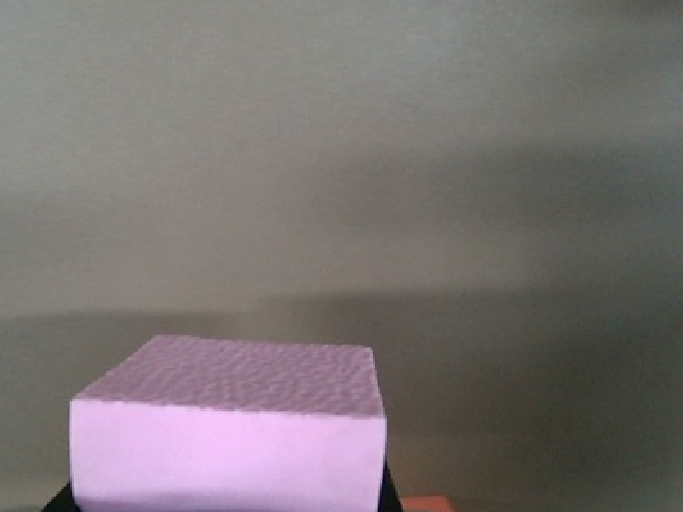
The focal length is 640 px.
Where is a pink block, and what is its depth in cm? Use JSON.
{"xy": [228, 455], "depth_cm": 11.4}
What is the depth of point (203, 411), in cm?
11.4
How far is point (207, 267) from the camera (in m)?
0.248
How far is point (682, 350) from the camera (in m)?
0.271
